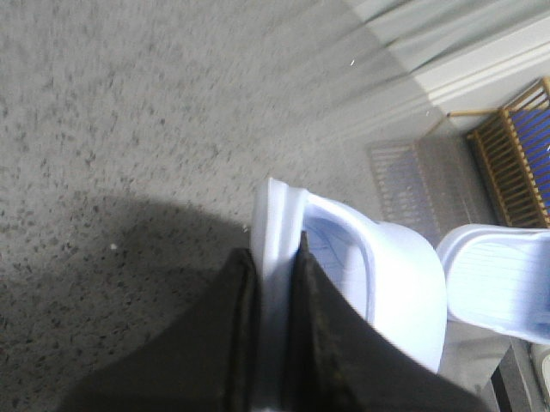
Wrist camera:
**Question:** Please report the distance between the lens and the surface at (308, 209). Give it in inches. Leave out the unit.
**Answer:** 6.1

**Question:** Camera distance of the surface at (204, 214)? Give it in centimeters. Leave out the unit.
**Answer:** 24.4

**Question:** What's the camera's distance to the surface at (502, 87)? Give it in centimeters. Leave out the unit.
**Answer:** 119.5

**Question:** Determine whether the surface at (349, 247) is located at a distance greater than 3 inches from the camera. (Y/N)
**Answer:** Y.

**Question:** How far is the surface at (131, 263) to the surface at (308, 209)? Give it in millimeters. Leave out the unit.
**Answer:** 91

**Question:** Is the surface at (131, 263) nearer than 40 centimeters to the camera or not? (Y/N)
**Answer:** Y.

